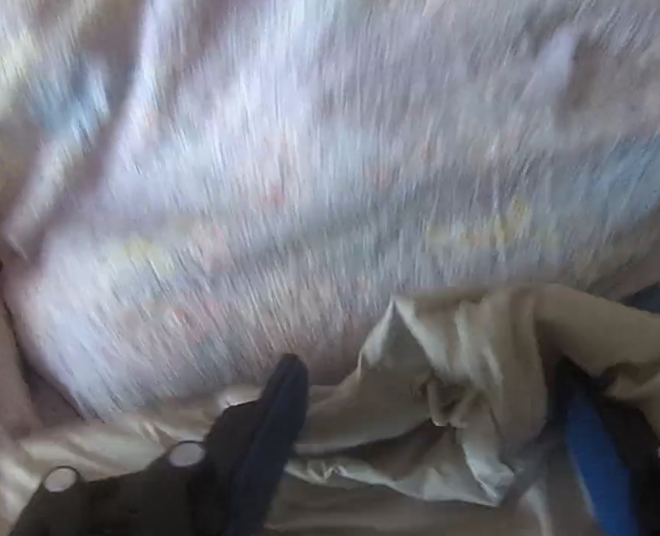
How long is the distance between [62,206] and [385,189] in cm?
16.8

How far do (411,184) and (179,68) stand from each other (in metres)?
0.105

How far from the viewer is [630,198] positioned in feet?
0.535

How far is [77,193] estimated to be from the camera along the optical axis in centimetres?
20.9

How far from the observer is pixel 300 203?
0.164 metres

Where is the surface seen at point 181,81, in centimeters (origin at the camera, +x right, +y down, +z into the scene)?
(-6.4, -7.4, 17.4)

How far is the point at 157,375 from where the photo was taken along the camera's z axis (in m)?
0.203

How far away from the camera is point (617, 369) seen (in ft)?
0.298

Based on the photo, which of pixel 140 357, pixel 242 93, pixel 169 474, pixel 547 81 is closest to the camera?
pixel 169 474

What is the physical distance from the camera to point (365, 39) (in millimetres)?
147

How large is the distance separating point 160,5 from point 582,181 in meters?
0.180

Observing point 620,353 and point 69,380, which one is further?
point 69,380

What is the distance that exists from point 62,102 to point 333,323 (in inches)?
6.15

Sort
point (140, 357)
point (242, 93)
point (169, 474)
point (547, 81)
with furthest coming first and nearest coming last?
1. point (140, 357)
2. point (242, 93)
3. point (547, 81)
4. point (169, 474)

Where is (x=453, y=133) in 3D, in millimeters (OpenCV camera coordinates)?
(41, -46, 150)

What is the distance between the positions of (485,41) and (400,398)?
12.1 cm

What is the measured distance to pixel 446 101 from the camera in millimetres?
149

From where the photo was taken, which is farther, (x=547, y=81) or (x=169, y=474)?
(x=547, y=81)

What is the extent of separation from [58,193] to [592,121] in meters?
0.246

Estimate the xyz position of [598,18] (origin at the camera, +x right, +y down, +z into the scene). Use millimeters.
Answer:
(99, -97, 139)

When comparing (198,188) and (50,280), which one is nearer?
(198,188)

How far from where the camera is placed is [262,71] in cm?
16.5

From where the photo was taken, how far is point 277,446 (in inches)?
3.54
